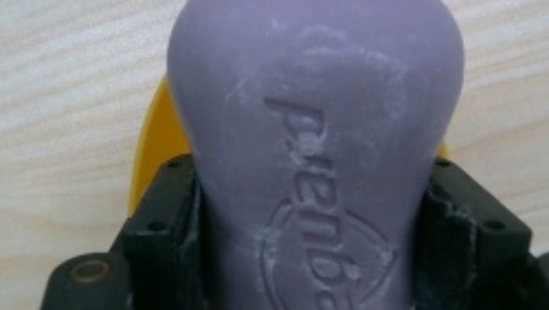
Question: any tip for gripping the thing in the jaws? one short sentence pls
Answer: Squeeze it gently at the narrow waist, since it could slip or dent.

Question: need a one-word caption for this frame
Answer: Soap

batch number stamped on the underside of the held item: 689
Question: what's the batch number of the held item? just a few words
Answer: batch 689

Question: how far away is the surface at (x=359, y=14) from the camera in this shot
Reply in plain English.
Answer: 69 millimeters or so.

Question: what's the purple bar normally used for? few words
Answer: washing hands or body

